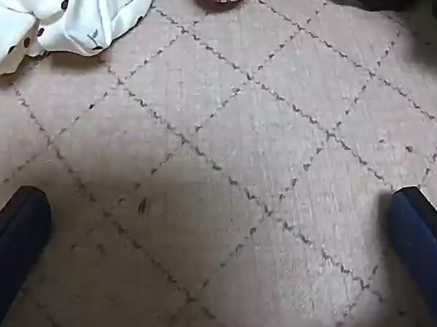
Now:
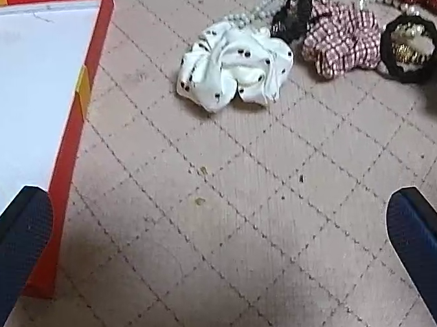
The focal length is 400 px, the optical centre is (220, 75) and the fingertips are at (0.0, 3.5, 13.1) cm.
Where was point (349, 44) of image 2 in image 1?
out of view
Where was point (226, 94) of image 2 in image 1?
out of view
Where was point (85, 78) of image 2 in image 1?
out of view
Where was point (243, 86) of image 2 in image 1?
[43, 24]
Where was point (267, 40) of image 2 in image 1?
out of view
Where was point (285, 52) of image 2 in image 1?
out of view
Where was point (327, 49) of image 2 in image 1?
out of view
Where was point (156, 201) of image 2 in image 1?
out of view
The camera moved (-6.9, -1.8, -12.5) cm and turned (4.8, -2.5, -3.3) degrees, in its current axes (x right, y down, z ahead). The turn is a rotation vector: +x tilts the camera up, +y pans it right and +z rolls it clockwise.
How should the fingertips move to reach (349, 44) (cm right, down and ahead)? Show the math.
In image 1: out of view, so can't triangulate
Depth by eye ≈ 27.7 cm
Right of the camera ≈ 9.3 cm
Down from the camera ≈ -2.2 cm
Offset = (right, down, depth) − fingertips = (9.3, -2.2, 27.7) − (0.0, 3.5, 13.1) = (9.3, -5.7, 14.6) cm
Between the fingers? no
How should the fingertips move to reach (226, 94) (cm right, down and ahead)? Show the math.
In image 1: out of view, so can't triangulate
Depth by eye ≈ 24.3 cm
Right of the camera = (x − centre x) × depth ÷ focal length = (226 − 220) × 24.3 ÷ 400 = 0.4 cm
Down from the camera = (y − centre y) × depth ÷ focal length = (94 − 75) × 24.3 ÷ 400 = 1.2 cm
Offset = (right, down, depth) − fingertips = (0.4, 1.2, 24.3) − (0.0, 3.5, 13.1) = (0.4, -2.3, 11.2) cm
Between the fingers? no
